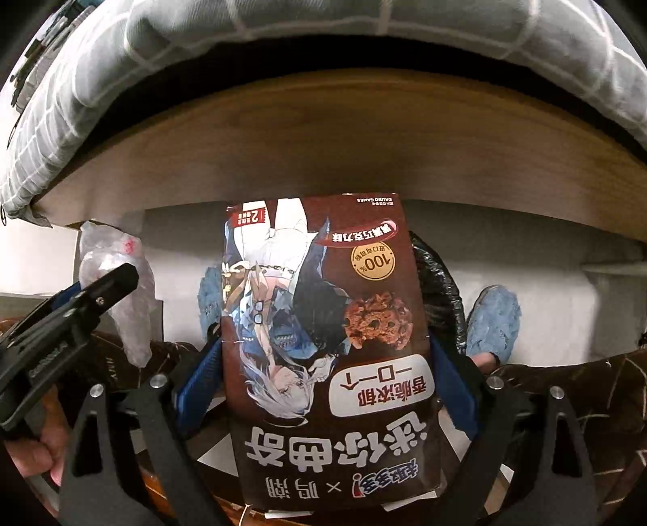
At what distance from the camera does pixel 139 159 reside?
0.531 ft

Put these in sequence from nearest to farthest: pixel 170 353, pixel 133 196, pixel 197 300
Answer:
pixel 133 196 < pixel 170 353 < pixel 197 300

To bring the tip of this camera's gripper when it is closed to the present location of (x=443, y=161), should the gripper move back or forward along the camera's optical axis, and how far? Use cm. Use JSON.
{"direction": "forward", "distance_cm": 3.1}

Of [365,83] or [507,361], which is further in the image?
[507,361]

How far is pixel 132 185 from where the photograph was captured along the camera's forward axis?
0.708ft

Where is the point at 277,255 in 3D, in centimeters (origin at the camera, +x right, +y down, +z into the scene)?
(-2.3, -0.4, 10.7)

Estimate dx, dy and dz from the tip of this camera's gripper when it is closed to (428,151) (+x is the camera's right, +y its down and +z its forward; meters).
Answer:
(0.068, -0.115, 0.022)

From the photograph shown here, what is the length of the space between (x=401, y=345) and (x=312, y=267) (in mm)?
49

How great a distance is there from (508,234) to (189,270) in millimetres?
773

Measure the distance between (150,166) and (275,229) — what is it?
6.97 inches

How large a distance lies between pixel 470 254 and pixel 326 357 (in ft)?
1.567

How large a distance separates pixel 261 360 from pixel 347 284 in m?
0.047

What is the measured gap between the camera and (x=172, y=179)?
214 mm

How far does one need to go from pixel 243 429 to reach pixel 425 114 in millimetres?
178

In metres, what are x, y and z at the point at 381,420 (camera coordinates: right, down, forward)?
(0.021, 0.061, 0.083)

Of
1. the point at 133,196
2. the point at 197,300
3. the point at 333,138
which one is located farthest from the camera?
the point at 197,300

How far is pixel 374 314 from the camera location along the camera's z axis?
0.098 m

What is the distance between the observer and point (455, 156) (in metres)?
0.150

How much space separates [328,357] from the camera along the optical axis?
9.2 cm

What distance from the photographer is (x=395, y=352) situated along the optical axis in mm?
93

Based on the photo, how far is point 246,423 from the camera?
82mm

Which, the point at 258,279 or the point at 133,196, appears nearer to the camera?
the point at 258,279

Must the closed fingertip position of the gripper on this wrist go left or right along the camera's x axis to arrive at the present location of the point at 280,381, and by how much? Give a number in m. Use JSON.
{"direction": "left", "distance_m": 0.020}

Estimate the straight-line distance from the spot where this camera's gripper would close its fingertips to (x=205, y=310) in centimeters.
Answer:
49.3

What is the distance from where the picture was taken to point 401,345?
3.69 inches

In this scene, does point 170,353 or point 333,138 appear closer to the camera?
point 333,138

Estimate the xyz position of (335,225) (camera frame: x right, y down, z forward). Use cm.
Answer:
(0.3, -1.7, 11.2)
